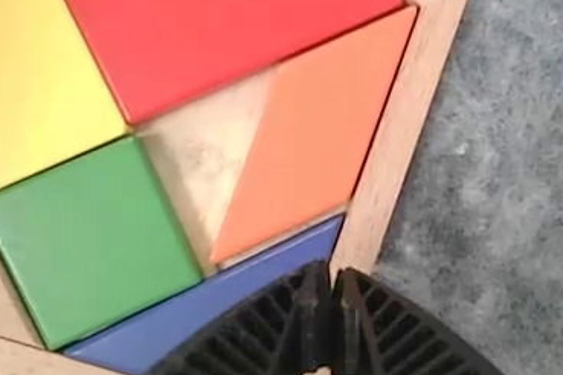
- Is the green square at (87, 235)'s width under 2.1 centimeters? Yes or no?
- No.
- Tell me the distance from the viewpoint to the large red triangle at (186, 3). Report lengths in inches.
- The large red triangle at (186, 3) sits about 6.0 inches away.
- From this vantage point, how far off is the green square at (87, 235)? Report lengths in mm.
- Depth: 149 millimeters.
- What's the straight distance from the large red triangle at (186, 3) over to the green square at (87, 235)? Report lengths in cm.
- Close to 5.5 centimeters.
